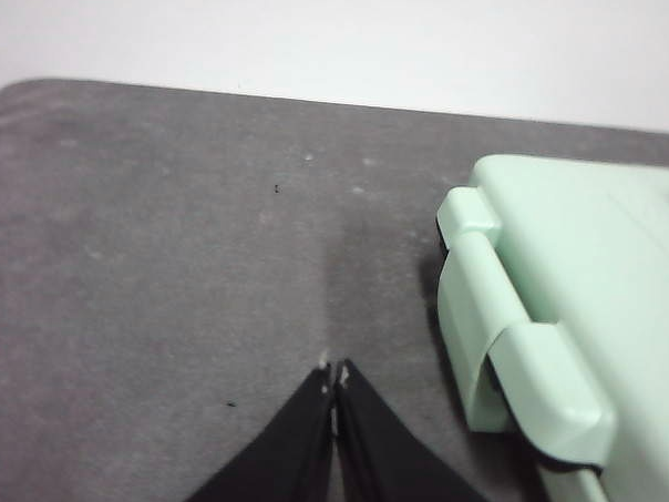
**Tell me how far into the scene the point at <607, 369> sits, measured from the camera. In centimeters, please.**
17.9 cm.

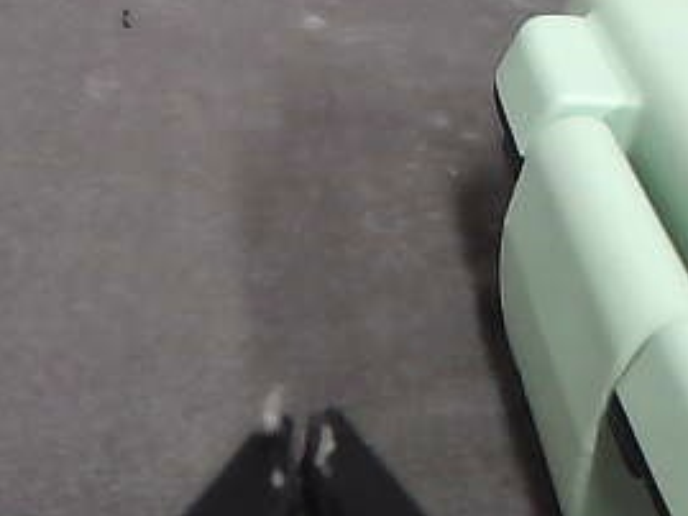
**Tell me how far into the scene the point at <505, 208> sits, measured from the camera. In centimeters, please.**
36.7 cm.

